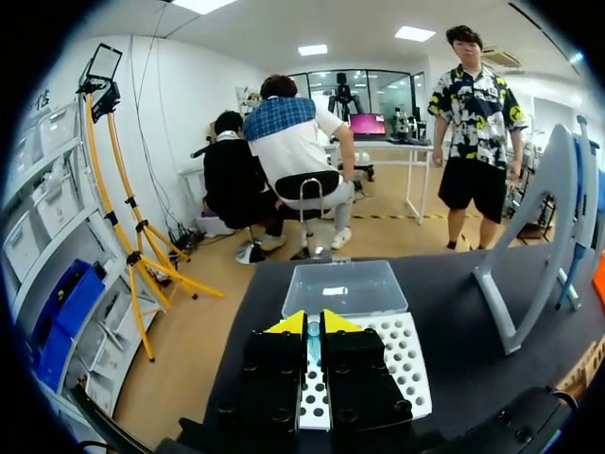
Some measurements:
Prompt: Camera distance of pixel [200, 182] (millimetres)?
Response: 2008 millimetres

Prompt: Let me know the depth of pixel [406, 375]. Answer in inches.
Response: 4.7 inches

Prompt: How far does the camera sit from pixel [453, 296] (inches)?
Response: 9.4 inches

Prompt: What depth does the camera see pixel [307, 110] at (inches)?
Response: 32.9 inches

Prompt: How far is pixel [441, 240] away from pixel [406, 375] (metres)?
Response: 1.728 metres

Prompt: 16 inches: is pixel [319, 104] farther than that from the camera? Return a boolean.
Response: True

